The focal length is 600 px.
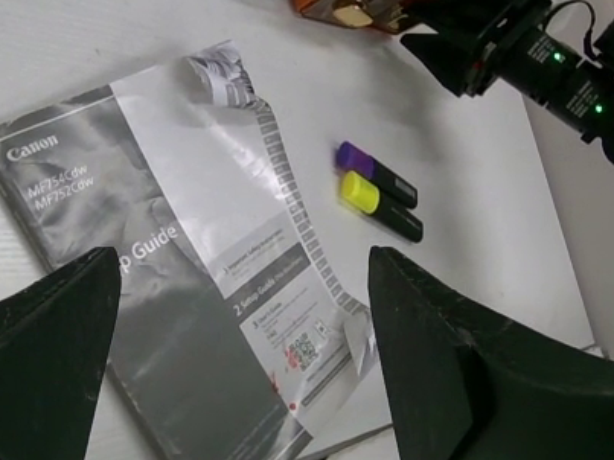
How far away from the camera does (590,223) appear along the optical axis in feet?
2.748

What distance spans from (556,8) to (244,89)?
0.375 metres

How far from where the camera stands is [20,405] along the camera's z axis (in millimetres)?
90

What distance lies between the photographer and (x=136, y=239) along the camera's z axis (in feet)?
1.129

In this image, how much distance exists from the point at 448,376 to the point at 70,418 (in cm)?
7.2

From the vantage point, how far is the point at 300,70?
0.516 m

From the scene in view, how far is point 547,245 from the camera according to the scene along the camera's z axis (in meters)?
0.799

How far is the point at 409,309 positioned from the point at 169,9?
378mm

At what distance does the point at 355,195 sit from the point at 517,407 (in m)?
0.443

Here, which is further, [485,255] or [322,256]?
[485,255]

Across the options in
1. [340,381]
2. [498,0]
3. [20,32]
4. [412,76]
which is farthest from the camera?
[412,76]

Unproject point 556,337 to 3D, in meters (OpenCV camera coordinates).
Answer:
(0.298, 0.127, 0.742)

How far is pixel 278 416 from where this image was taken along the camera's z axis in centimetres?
38.0

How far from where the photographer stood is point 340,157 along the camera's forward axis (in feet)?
1.686

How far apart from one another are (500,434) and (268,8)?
1.610 feet

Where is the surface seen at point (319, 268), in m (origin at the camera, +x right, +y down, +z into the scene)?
(0.008, 0.028, 0.440)

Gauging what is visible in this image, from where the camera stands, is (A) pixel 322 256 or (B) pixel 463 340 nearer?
(B) pixel 463 340

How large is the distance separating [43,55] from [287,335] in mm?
235

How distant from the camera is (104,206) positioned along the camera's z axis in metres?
0.334

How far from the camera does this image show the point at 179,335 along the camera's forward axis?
0.349 meters

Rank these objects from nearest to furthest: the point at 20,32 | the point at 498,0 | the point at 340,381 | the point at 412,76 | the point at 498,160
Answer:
the point at 20,32, the point at 340,381, the point at 498,0, the point at 412,76, the point at 498,160

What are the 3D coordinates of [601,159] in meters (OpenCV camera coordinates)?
(0.396, -0.097, 0.826)

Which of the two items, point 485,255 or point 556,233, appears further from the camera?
point 556,233
